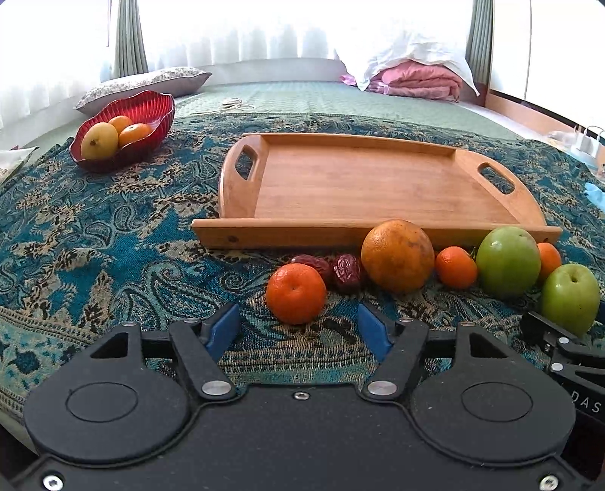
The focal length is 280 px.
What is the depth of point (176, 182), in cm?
31.6
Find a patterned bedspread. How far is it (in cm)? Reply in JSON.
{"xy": [113, 241], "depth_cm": 22.8}
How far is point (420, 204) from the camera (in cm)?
27.8
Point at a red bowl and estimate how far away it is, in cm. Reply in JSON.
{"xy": [150, 109], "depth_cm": 48.3}
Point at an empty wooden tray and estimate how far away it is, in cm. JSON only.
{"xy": [374, 181], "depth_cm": 31.7}
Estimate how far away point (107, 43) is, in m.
1.068
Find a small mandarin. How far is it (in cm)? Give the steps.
Pixel: (295, 292)
Edge pixels: (273, 272), (318, 314)
Size in pixels = sqrt((318 - 273)**2 + (314 - 272)**2) = 62 px
Physical size ~ 3.6 cm
Distance from the camera = focal length * physical size / size in pixels = 280 * 3.6 / 62 = 16.3 cm
